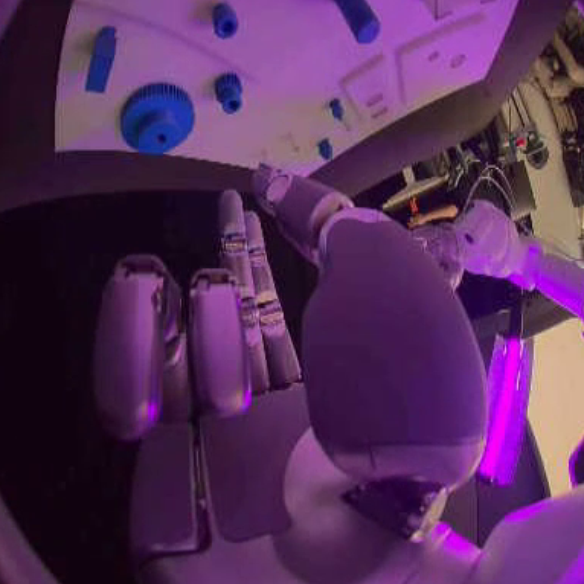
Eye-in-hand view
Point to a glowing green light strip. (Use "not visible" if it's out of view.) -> not visible
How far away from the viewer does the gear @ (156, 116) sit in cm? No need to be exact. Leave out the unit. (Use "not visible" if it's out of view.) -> 11
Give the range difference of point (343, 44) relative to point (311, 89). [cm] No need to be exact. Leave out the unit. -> -5
